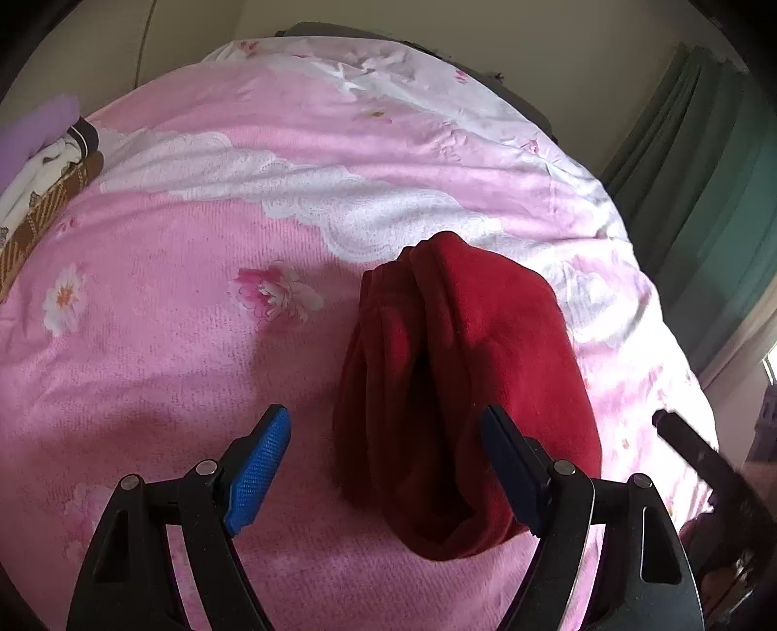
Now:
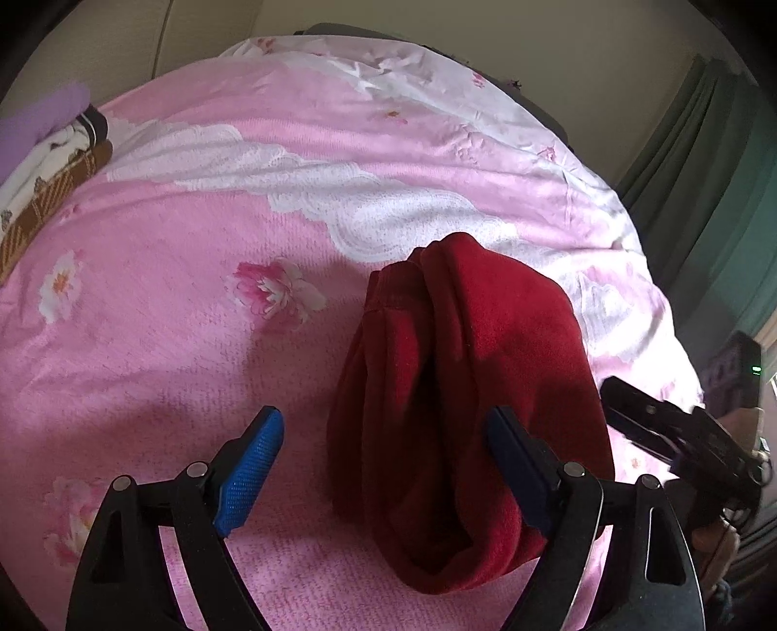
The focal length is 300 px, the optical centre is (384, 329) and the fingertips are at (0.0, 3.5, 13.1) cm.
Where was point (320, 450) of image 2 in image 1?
[327, 440]
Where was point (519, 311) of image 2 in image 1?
[505, 303]
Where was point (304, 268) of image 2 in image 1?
[301, 271]
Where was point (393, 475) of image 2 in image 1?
[394, 457]
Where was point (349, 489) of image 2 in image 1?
[355, 474]
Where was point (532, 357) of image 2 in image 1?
[519, 347]
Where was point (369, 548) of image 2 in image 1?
[378, 526]
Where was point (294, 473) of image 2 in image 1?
[303, 463]
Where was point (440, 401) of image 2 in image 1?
[432, 389]
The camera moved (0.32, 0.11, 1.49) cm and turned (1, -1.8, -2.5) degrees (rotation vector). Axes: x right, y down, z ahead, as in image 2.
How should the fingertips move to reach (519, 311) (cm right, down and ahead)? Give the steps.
Match in image 1: (505, 303)
Lens distortion: small
Without the rotation = (505, 303) rotated by (-1, 1.8, 2.5) degrees = (517, 314)
Disparity in y = 314 − 311 = 3 px, too small to triangulate
Depth ≈ 15.5 cm
Right of the camera ≈ 7.5 cm
Down from the camera ≈ -1.0 cm
Offset = (right, down, depth) − fingertips = (7.5, -1.0, 15.5) − (0.0, 3.5, 13.1) = (7.5, -4.5, 2.4) cm
Is that point where the fingertips would close? no
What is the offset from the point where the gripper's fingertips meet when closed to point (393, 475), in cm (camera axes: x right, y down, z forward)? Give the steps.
Match in image 1: (394, 457)
Lens distortion: too large to triangulate
Depth ≈ 11.6 cm
Right of the camera ≈ 0.4 cm
Down from the camera ≈ 6.2 cm
Offset = (right, down, depth) − fingertips = (0.4, 6.2, 11.6) − (0.0, 3.5, 13.1) = (0.4, 2.7, -1.5) cm
Is that point where the fingertips would close? no
